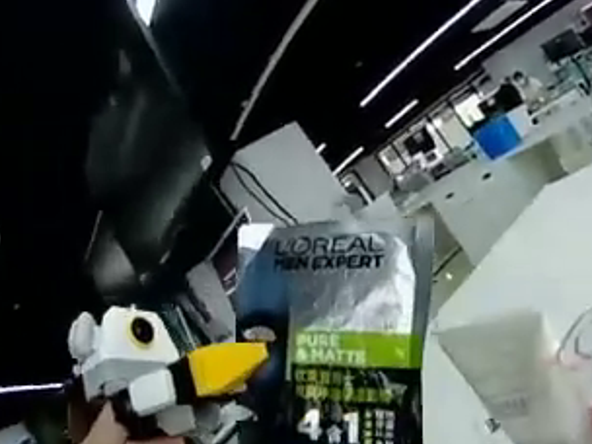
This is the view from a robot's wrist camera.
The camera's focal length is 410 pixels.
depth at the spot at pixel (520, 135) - 2592 mm
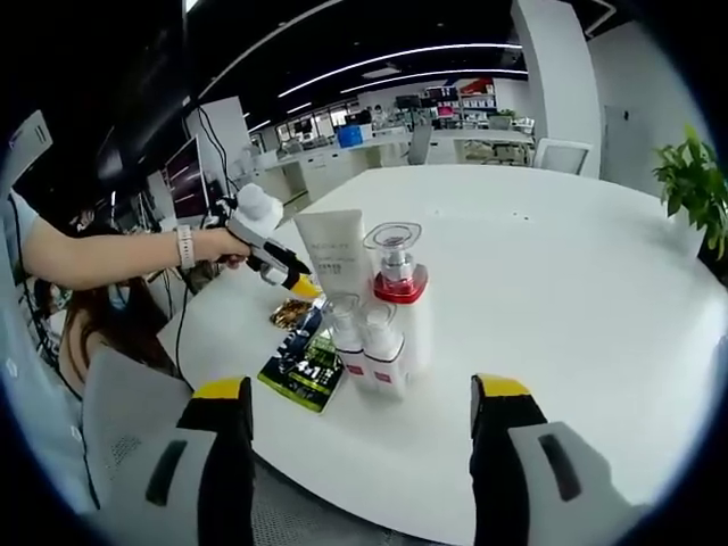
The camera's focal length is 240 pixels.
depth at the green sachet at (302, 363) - 285 mm
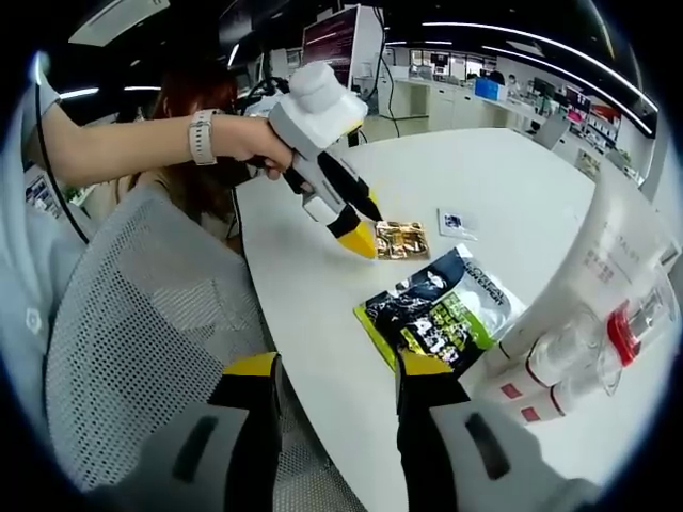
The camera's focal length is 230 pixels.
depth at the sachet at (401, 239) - 272 mm
